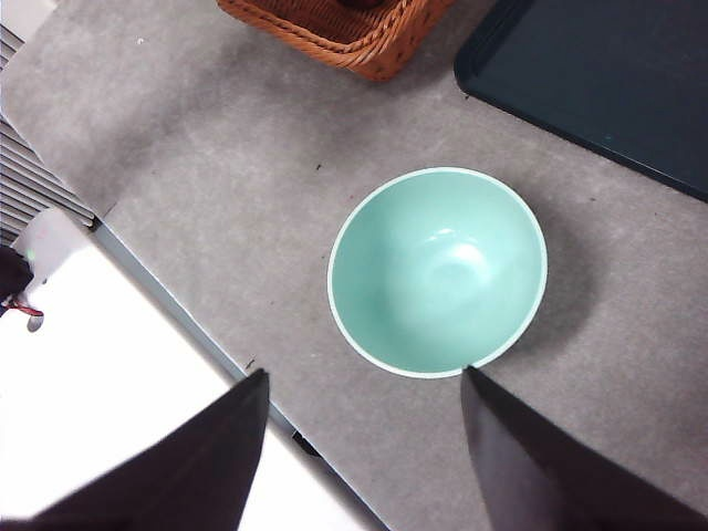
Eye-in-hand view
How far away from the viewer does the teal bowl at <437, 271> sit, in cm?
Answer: It's 31.4 cm away.
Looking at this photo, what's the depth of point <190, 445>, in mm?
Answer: About 85 mm from the camera.
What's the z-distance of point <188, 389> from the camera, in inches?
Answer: Around 14.2 in.
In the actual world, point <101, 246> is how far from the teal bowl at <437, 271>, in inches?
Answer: They're about 12.2 in apart.
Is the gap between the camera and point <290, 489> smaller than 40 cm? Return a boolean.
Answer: true
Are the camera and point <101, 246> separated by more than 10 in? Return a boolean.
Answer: true
